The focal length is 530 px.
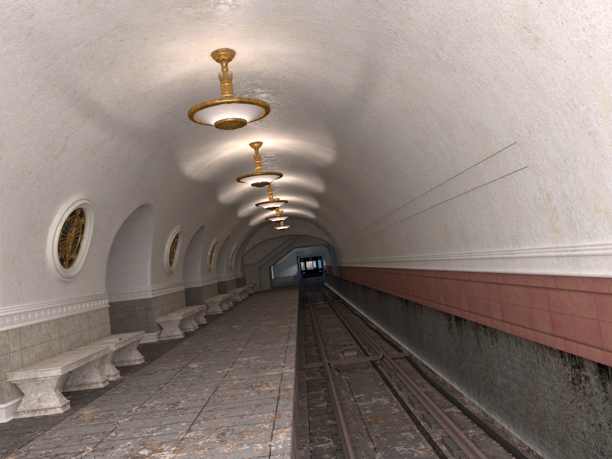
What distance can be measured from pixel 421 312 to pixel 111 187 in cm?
636

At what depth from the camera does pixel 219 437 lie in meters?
4.31

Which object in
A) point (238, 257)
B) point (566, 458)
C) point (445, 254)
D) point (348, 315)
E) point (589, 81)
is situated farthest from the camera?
point (238, 257)

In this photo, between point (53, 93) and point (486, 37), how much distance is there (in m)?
4.26

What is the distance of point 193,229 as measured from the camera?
605 inches

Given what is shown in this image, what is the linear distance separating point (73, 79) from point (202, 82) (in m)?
2.07

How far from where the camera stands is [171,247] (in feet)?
44.0

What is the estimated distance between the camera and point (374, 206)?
1258 cm

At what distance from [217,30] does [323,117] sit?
327cm

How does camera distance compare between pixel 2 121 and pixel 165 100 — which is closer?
pixel 2 121

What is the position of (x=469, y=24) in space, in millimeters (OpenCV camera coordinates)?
(1286, -1611, 4170)

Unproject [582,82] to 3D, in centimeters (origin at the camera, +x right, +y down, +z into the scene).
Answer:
(183, -97, 350)

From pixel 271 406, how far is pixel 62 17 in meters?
4.02

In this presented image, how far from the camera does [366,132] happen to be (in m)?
8.45

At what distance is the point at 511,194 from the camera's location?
5226mm

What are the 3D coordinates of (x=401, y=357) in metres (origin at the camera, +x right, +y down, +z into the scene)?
(2.16, 2.89, 12.00)

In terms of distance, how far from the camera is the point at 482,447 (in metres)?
6.13

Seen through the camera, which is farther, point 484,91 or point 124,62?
point 124,62

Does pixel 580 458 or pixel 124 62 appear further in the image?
pixel 124 62

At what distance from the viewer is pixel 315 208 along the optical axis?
2228 cm

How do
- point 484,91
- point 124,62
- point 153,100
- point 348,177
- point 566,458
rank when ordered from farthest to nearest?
point 348,177 → point 153,100 → point 124,62 → point 566,458 → point 484,91

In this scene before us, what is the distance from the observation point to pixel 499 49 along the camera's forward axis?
4108 mm

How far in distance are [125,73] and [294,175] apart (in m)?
9.50
